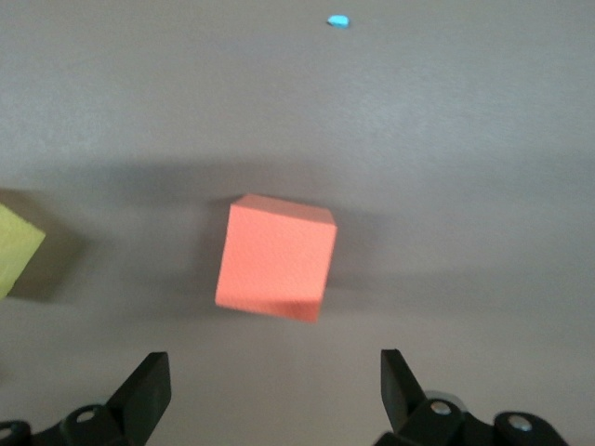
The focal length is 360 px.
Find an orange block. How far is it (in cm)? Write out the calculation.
Location: (280, 242)
Edge pixels: (224, 248), (328, 267)
Apparent span = √((328 - 224)² + (267 - 248)²) = 106 px
Real span ≈ 5.7 cm
Distance from the camera = focal length · real span / apparent span = 360 · 5.7 / 106 = 19.4 cm
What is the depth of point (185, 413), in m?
0.287
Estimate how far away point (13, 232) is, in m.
0.241
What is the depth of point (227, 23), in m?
0.227
